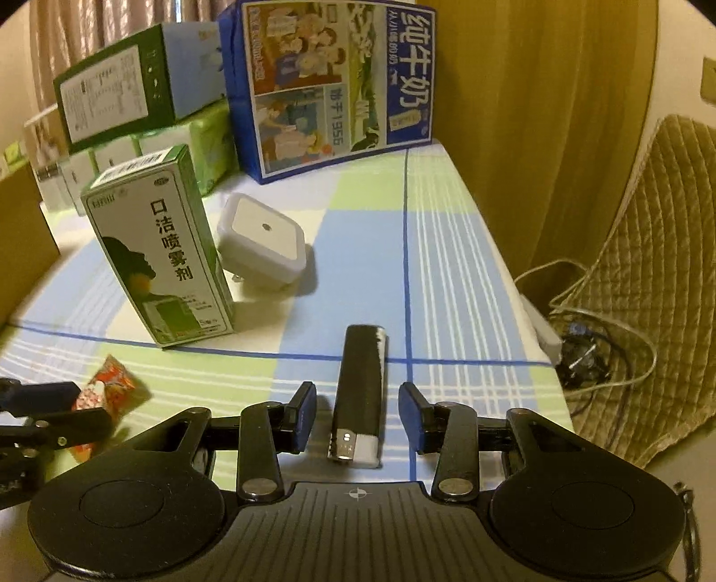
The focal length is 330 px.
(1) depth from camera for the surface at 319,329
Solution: 20.6cm
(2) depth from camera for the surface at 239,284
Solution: 23.8cm
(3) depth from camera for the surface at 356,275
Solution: 24.3cm
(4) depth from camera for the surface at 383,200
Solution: 32.8cm
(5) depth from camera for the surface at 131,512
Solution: 4.1cm
